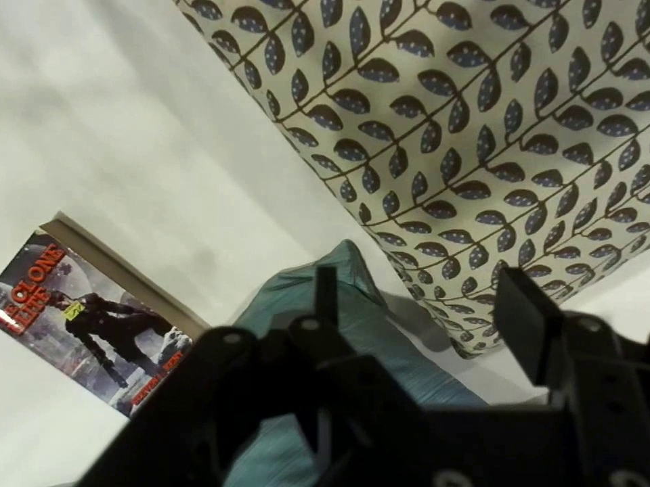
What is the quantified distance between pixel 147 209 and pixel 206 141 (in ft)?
0.266

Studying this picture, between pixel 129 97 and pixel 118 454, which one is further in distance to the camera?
pixel 129 97

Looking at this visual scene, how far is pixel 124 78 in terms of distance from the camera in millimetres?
404

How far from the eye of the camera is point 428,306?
38.1 centimetres

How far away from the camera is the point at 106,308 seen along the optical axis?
0.434 metres

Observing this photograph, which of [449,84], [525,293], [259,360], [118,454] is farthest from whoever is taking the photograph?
[449,84]

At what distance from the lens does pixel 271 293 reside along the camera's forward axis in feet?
1.431

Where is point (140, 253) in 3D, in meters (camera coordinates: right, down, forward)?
(-0.166, 0.009, 0.448)

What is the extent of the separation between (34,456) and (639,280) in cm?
62.8

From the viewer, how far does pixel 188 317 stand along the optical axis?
0.463 metres

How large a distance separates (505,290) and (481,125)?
0.136m

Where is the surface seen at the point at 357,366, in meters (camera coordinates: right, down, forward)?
(0.007, 0.025, 0.099)

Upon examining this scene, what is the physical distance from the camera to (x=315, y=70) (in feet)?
0.863

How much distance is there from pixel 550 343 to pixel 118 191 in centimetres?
38.9

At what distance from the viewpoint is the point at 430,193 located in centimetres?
29.1

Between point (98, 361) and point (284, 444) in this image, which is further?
point (98, 361)

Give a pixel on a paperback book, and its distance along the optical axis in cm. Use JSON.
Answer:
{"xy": [84, 325], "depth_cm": 43.7}

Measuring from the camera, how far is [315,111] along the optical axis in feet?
0.905
